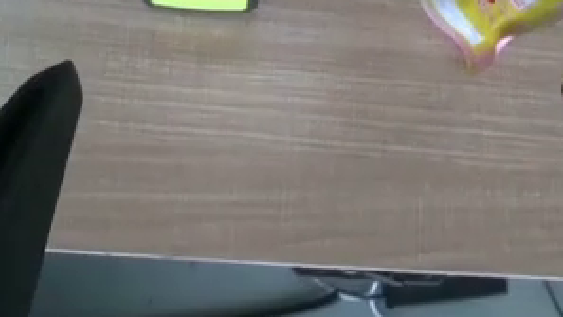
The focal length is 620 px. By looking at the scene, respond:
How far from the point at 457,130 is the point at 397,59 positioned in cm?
5.2

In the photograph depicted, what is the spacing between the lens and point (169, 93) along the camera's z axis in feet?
1.080

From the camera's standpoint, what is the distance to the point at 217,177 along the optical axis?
1.068 feet

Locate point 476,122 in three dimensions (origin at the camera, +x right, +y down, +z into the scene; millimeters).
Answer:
(110, -21, 348)

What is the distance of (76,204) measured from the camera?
31.4cm

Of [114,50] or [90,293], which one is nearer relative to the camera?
[114,50]

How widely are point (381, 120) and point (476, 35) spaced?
0.067 m

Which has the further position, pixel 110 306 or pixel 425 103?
pixel 110 306

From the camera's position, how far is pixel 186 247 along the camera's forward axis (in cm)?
31.8

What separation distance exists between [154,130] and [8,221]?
24.1cm

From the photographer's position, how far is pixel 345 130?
1.109 feet

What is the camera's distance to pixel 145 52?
1.086 ft

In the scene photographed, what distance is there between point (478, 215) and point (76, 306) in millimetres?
819

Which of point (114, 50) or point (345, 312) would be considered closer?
point (114, 50)

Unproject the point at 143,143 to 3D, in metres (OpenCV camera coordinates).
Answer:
(-0.072, -0.008, 0.323)

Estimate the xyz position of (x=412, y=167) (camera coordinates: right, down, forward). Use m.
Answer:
(0.071, 0.005, 0.339)

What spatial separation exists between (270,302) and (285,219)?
0.730m

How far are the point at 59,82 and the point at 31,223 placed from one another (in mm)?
26

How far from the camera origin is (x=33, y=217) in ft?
0.318

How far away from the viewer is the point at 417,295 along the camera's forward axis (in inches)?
41.62

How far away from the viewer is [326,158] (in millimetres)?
334
